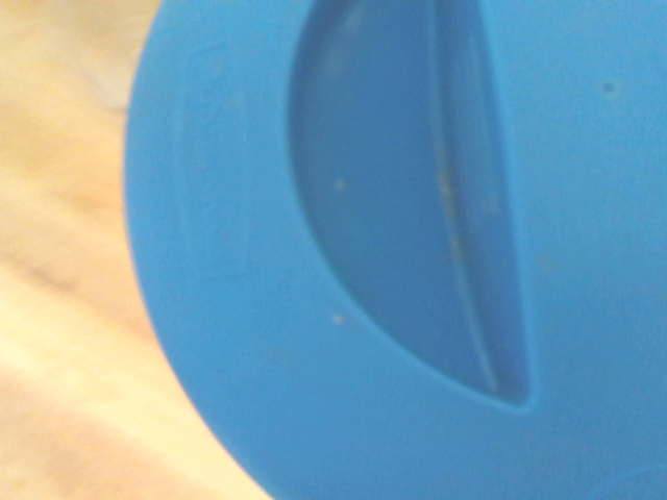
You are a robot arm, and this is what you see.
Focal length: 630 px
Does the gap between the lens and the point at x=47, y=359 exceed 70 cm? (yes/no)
No

